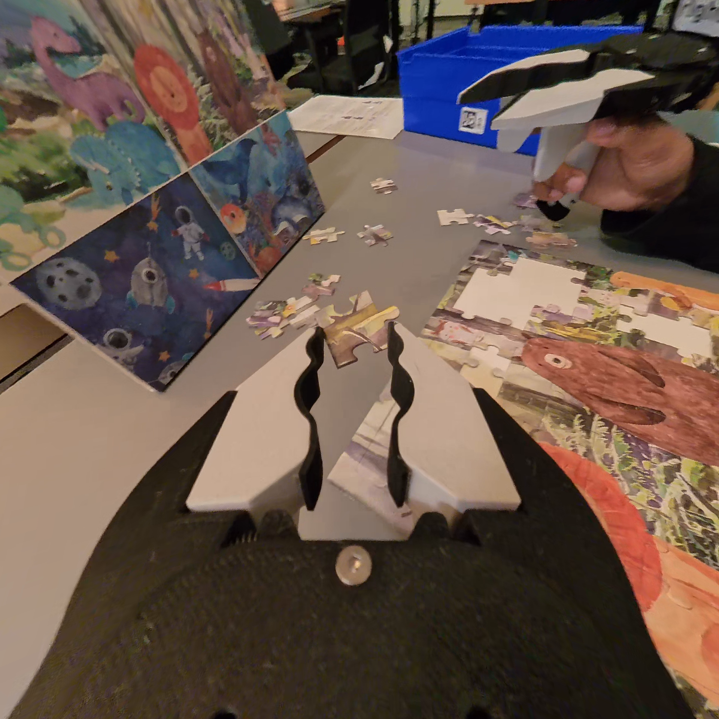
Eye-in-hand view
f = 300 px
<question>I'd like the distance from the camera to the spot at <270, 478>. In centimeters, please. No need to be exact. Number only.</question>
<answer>7</answer>
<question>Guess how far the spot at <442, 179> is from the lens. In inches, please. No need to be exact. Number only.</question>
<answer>17</answer>
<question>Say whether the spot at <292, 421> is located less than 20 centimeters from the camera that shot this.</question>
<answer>Yes.</answer>
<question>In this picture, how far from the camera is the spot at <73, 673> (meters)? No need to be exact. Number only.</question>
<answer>0.04</answer>
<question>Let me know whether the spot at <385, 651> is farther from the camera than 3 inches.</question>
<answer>No.</answer>
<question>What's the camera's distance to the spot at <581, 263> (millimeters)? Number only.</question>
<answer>301</answer>
